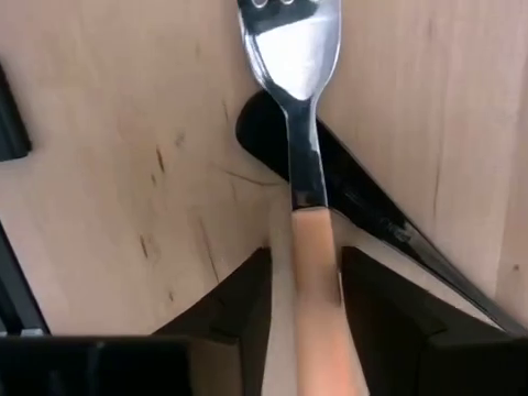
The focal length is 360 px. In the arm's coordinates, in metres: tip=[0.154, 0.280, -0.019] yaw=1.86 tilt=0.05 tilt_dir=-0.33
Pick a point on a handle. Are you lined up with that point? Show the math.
Handle: at (321, 333)
Where the gripper would land: (311, 259)
Gap right in the image ≈ 0.002 m
Gap up in the image ≈ -0.009 m
Image right, in the arm's axes = (cos(yaw), sin(yaw)) = (cos(1.86), sin(1.86)) = (-0.285, 0.958)
Image up, in the arm's axes = (-sin(yaw), cos(yaw)) = (-0.958, -0.285)
Move = gap right × image right + gap up × image up = 0.002 × (-0.285, 0.958) + (-0.009) × (-0.958, -0.285) = (0.008, 0.004) m
Goal = tip + move = (0.154, 0.280) + (0.008, 0.004) = (0.162, 0.284) m
Length of the move = √(0.008² + 0.004²) = 0.009 m
Lined up (within 0.02 m)? 0.009 < 0.02, so yes
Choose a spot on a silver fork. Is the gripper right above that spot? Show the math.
Silver fork: at (290, 28)
Where the gripper would land: (311, 259)
Gap right in the image ≈ -0.008 m
Gap up in the image ≈ 0.064 m
Image right, in the arm's axes = (cos(yaw), sin(yaw)) = (cos(1.86), sin(1.86)) = (-0.285, 0.958)
Image up, in the arm's axes = (-sin(yaw), cos(yaw)) = (-0.958, -0.285)
Move = gap right × image right + gap up × image up = -0.008 × (-0.285, 0.958) + 0.064 × (-0.958, -0.285) = (-0.059, -0.026) m
Goal = tip + move = (0.154, 0.280) + (-0.059, -0.026) = (0.095, 0.254) m
Length of the move = √((-0.059)² + (-0.026)²) = 0.064 m
Lined up (within 0.02 m)? 0.064 ≥ 0.02, so no
